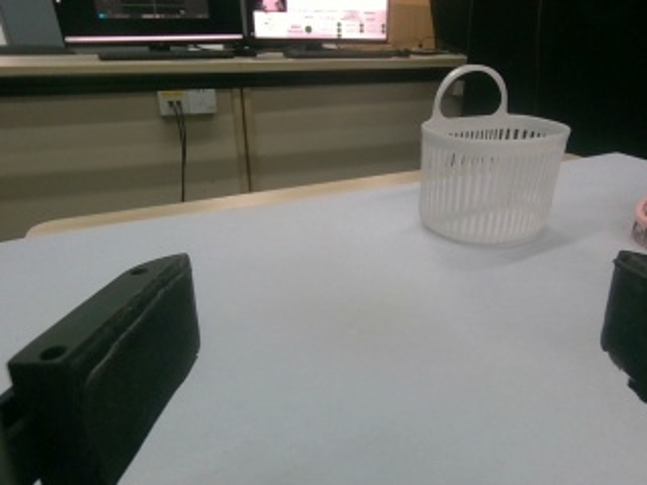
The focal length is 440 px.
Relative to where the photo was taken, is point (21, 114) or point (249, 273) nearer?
point (249, 273)

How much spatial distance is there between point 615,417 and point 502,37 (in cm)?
134.9

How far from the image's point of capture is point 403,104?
5.447ft

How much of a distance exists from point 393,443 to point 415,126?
64.94 inches

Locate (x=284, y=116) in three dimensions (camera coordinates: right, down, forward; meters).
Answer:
(-0.136, -0.444, 1.557)

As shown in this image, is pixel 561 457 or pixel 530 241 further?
pixel 530 241

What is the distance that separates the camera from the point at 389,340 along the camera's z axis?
26.9 cm

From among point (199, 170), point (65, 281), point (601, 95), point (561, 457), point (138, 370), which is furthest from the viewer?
point (199, 170)

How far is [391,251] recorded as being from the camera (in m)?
0.373

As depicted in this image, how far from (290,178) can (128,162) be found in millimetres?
548

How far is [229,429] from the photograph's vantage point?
21.5 cm

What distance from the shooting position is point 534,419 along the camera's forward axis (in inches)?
8.32

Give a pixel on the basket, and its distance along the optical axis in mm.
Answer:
(490, 176), 348 mm

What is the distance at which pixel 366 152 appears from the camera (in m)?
1.713

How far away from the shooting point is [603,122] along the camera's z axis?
1047 millimetres

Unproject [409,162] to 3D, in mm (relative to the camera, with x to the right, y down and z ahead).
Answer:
(355, -328, 1785)

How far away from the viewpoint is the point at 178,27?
1.638m

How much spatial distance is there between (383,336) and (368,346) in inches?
0.54
